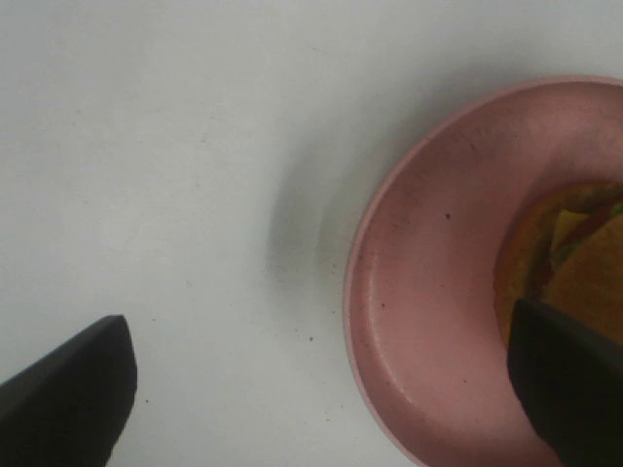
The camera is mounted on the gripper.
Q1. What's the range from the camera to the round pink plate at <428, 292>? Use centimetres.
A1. 25.4 cm

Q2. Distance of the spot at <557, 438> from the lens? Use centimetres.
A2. 9.7 cm

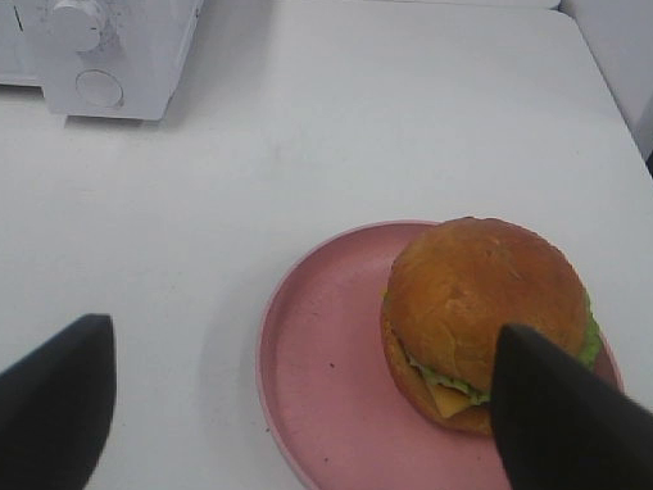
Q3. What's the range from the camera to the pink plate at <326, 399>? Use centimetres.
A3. 37.4 cm

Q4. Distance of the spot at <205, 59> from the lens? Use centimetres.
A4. 60.1 cm

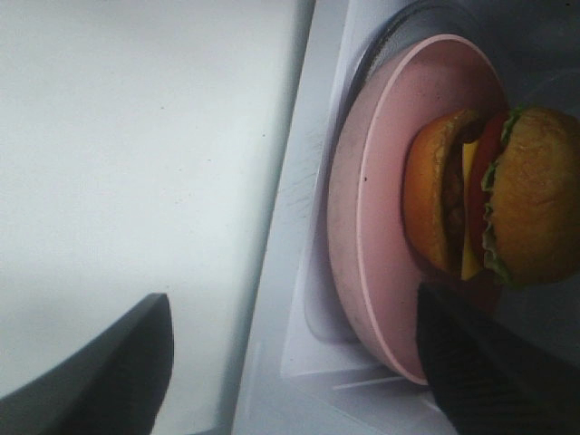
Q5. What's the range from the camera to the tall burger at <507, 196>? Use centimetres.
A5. 22.6 cm

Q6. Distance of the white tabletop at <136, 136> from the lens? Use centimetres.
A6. 21.5 cm

